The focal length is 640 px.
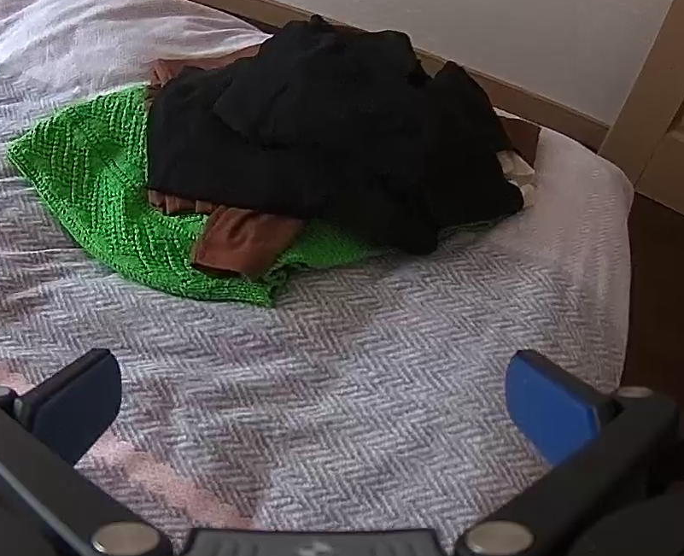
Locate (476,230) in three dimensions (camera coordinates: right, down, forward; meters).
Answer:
(0.123, -0.043, 0.584)

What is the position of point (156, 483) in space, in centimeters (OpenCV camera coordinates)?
(-13.1, 15.0, 43.4)

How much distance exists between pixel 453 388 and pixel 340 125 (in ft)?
0.778

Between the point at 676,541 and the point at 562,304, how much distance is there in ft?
1.633

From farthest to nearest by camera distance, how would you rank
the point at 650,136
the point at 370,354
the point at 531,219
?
the point at 650,136
the point at 531,219
the point at 370,354

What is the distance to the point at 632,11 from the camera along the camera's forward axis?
1.244 meters

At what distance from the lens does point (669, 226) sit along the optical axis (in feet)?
4.810

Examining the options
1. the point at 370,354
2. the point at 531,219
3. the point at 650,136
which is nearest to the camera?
the point at 370,354

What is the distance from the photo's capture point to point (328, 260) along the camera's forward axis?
531 mm

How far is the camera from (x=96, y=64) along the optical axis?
2.146 ft

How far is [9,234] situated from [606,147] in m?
1.342

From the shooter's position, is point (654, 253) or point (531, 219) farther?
point (654, 253)

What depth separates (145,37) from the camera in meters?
0.687

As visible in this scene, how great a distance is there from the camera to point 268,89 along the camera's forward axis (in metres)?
0.566

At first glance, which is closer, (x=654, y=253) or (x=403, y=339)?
(x=403, y=339)

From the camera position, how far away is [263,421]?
46.7 cm

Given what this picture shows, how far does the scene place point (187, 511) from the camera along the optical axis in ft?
1.401

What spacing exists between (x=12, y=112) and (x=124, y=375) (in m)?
0.344

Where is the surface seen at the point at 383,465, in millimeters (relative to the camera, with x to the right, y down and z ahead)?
(30, 134, 446)

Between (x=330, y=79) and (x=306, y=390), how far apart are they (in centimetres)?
27.9

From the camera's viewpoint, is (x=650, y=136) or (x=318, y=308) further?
(x=650, y=136)

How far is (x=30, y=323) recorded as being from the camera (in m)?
0.498

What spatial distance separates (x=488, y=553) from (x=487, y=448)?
1.318 feet
